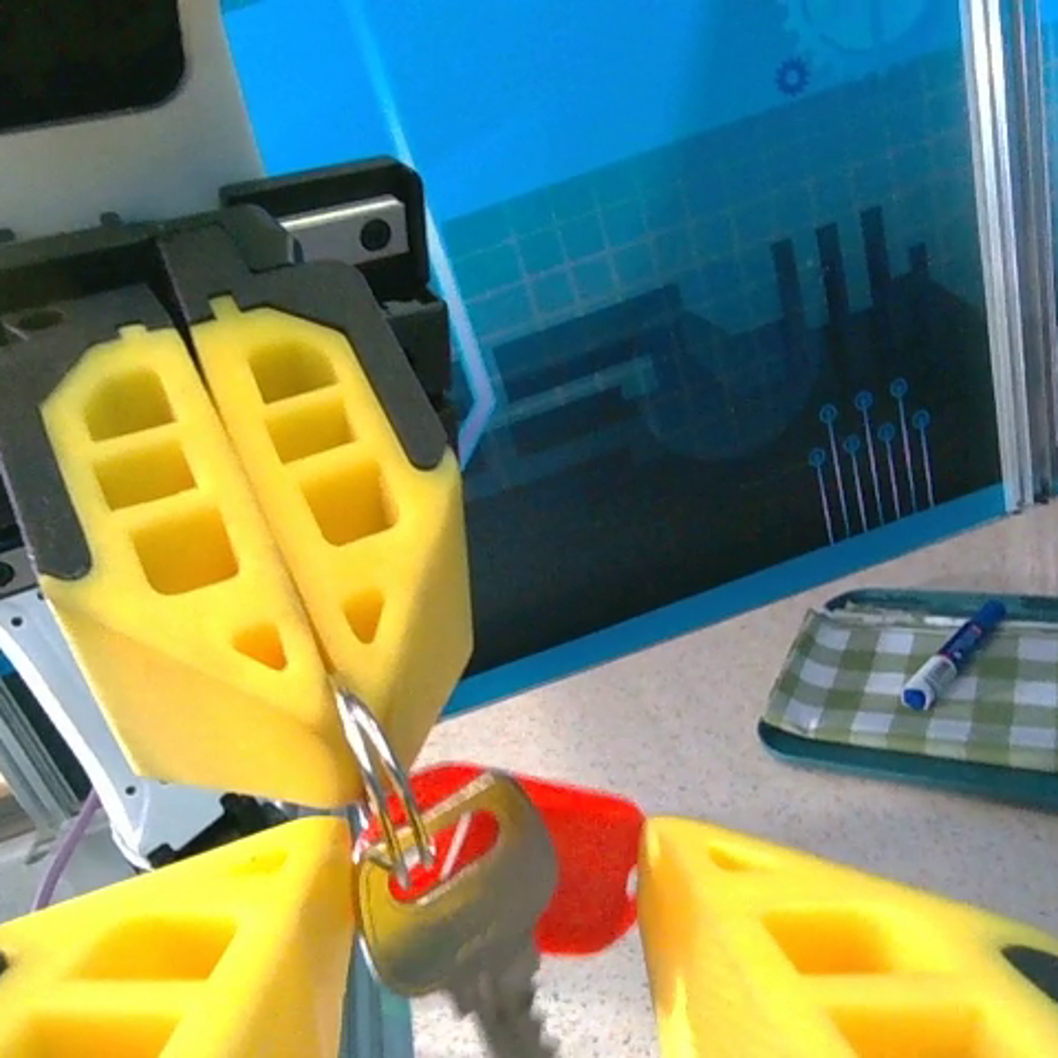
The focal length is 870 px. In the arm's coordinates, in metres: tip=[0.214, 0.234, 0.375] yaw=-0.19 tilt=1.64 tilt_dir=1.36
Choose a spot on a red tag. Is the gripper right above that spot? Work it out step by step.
Red tag: pixel (594, 825)
Where the gripper would land: (494, 858)
Offset right in the image ≈ 0.010 m
Offset up in the image ≈ 0.005 m
Image right, in the arm's axes = (cos(yaw), sin(yaw)) = (cos(-0.19), sin(-0.19)) = (0.982, -0.189)
Image up, in the arm's axes = (-sin(yaw), cos(yaw)) = (0.189, 0.982)
Move = offset right × image right + offset up × image up = 0.010 × (0.982, -0.189) + 0.005 × (0.189, 0.982) = (0.011, 0.003) m
Goal = tip + move = (0.214, 0.234) + (0.011, 0.003) = (0.225, 0.237) m
Distance to move = √(0.011² + 0.003²) = 0.011 m
Lined up (within 0.02 m)? 0.011 < 0.02, so yes
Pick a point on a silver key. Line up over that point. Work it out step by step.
Silver key: pixel (461, 942)
Where the gripper would land: (494, 858)
Offset right in the image ≈ -0.005 m
Offset up in the image ≈ -0.006 m
Image right, in the arm's axes = (cos(yaw), sin(yaw)) = (cos(-0.19), sin(-0.19)) = (0.982, -0.189)
Image up, in the arm's axes = (-sin(yaw), cos(yaw)) = (0.189, 0.982)
Move = offset right × image right + offset up × image up = -0.005 × (0.982, -0.189) + (-0.006) × (0.189, 0.982) = (-0.006, -0.005) m
Goal = tip + move = (0.214, 0.234) + (-0.006, -0.005) = (0.208, 0.229) m
Distance to move = √((-0.006)² + (-0.005)²) = 0.008 m
Already lined up (within 0.02 m)? 0.008 < 0.02, so yes
